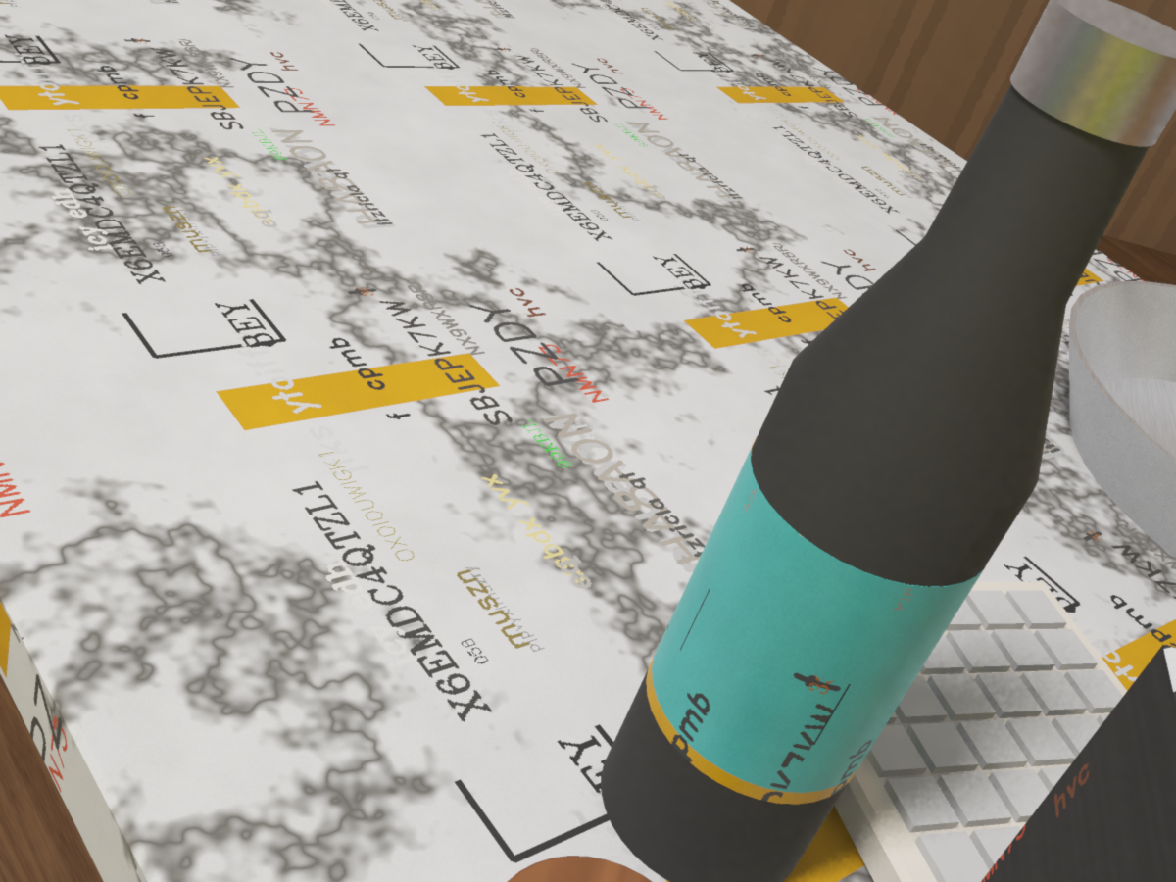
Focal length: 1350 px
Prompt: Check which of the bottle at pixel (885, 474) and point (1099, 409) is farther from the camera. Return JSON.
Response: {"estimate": "point (1099, 409)"}

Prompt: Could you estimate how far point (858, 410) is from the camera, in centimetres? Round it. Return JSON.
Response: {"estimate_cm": 28}

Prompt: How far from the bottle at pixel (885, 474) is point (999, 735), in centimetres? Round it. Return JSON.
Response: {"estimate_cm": 17}

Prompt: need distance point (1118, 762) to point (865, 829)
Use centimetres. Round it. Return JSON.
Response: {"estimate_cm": 20}

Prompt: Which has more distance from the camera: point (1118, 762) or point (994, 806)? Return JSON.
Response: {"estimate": "point (994, 806)"}

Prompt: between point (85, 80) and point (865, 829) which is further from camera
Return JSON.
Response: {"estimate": "point (85, 80)"}

